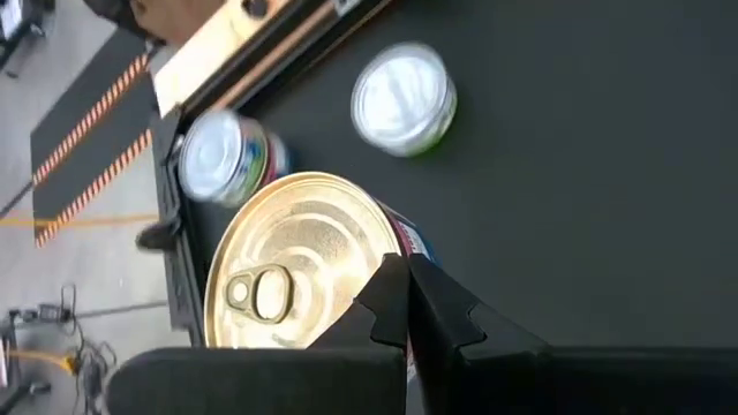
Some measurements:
How much is the width of the pull-tab?
Answer:
The width across the pull-tab works out to 19 mm.
What depth does the camera see the pull-tab at?
Answer:
The z-distance from the camera to the pull-tab is 140 mm.
Camera distance of the plain-lidded silver can at (234, 157)?
Answer:
In camera coordinates, the plain-lidded silver can at (234, 157) has a depth of 325 mm.
